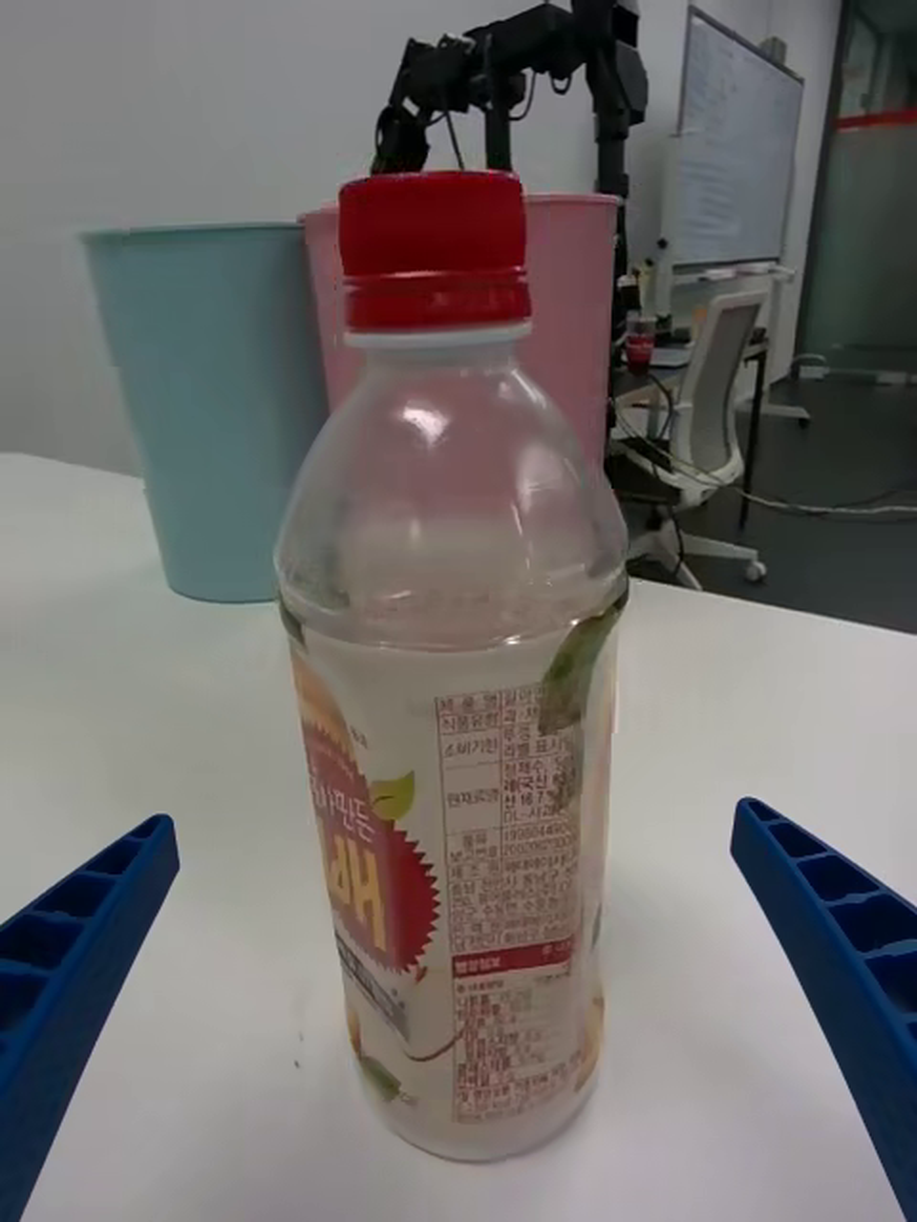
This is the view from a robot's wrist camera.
the pink bin at (572, 252)-the bottle at (453, 592) closer to camera: bottle
the bottle at (453, 592) aperture needed (millimeters): 60
the pink bin at (572, 252) distance from the bottle at (453, 592) (millimeters): 272
